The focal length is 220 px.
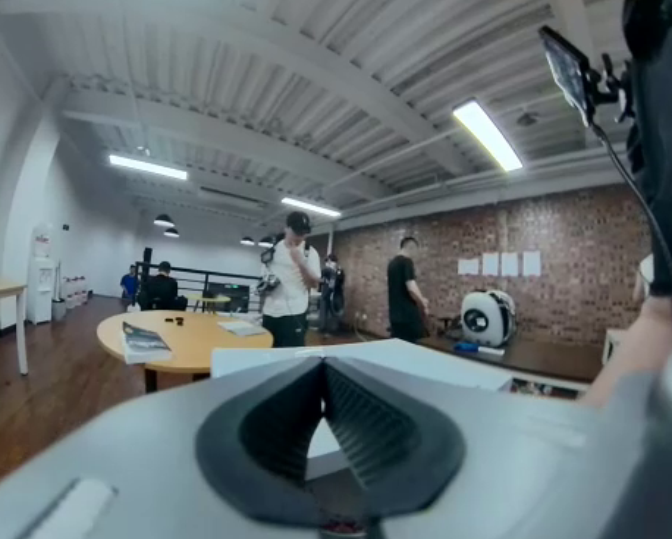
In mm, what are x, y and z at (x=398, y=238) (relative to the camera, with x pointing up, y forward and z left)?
(538, 3853, -1110)

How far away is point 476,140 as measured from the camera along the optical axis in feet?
7.231

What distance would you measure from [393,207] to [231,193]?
3.178 meters

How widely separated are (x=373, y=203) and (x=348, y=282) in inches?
71.48

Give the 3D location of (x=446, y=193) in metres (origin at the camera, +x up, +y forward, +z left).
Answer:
(1.086, 2.973, -1.634)

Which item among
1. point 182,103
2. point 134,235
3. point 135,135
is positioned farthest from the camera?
point 134,235

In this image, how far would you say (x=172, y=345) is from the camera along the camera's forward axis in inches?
32.63

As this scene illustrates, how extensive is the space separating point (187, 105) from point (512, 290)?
172.24 inches

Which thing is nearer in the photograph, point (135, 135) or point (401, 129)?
point (401, 129)

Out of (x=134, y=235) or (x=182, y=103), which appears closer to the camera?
(x=182, y=103)

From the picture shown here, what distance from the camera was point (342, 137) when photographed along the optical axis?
2479 millimetres

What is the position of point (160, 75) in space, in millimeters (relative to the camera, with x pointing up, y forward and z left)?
(1862, 1275, 1662)

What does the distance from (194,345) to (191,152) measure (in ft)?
10.842

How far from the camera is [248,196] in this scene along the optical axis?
4014 mm

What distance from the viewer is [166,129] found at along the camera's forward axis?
174.8 centimetres

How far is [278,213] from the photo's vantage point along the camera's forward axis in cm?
449.7

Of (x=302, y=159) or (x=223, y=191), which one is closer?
(x=302, y=159)

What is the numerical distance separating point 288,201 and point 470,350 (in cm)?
319.0

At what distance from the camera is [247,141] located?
90.40 inches

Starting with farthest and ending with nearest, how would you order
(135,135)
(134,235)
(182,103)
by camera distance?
(134,235)
(135,135)
(182,103)

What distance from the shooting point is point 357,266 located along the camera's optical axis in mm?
4579

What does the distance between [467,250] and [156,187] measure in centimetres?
571.0

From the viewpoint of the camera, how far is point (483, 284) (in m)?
2.651
